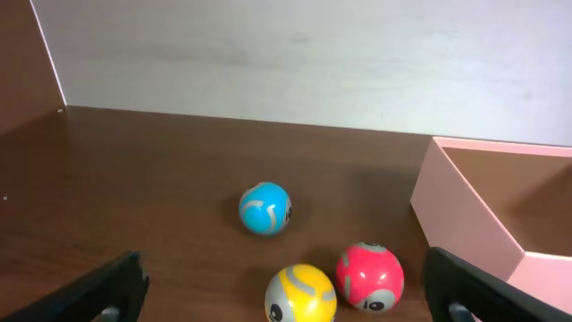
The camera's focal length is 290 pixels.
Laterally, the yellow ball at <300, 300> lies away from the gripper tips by 1.1 centimetres to the right.
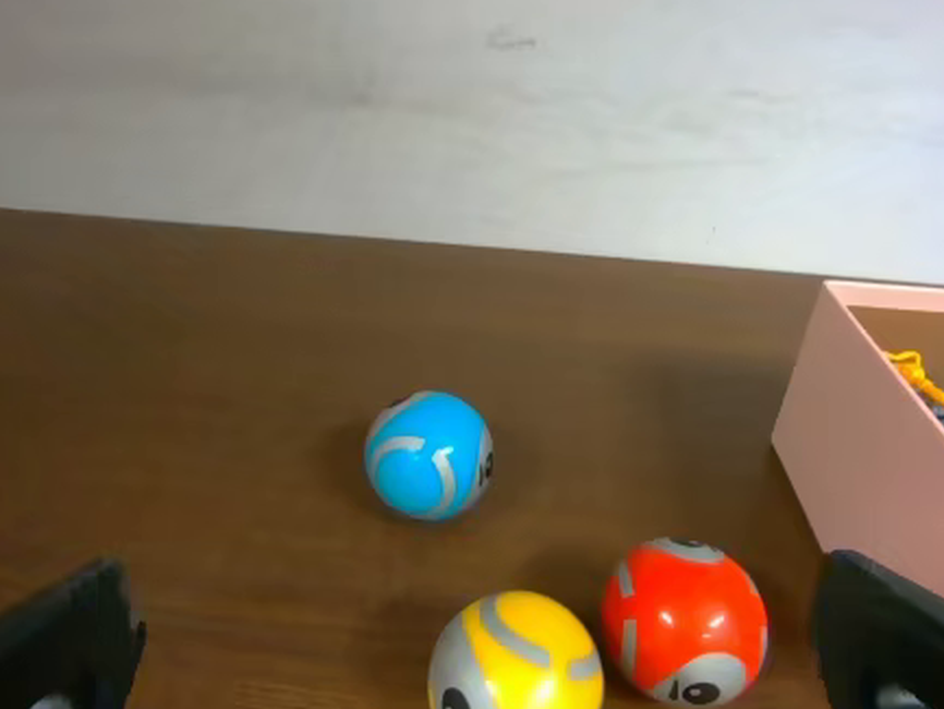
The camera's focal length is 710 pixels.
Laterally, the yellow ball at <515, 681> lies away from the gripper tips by 1.1 centimetres to the right.
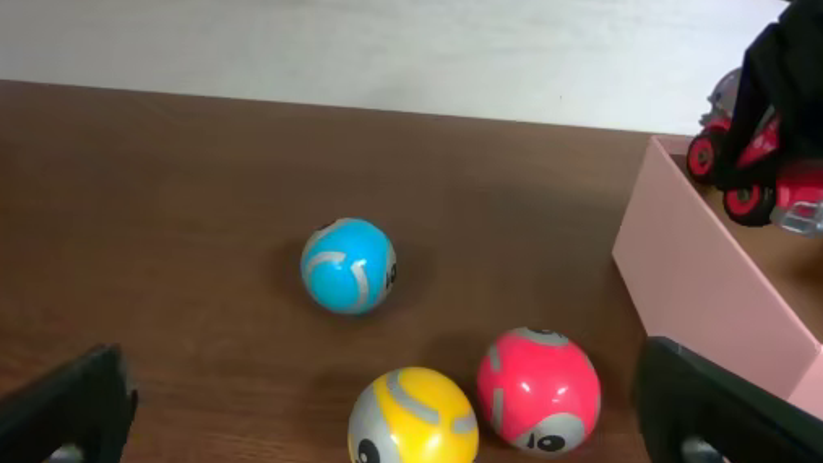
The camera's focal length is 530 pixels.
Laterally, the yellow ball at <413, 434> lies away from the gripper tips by 1.1 centimetres to the right.
